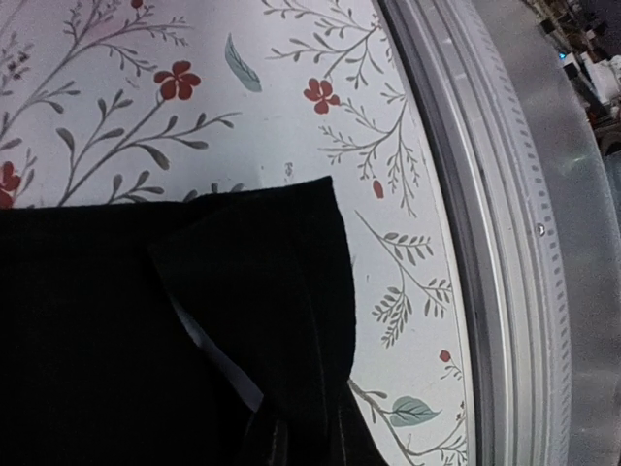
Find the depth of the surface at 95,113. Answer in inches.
3.7 in
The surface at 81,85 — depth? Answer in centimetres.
9.2 cm
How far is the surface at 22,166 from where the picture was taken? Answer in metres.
0.079 m
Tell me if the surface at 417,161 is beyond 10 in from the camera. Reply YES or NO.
NO
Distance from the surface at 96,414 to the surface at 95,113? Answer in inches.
3.8 in
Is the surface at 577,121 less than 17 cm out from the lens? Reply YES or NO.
NO
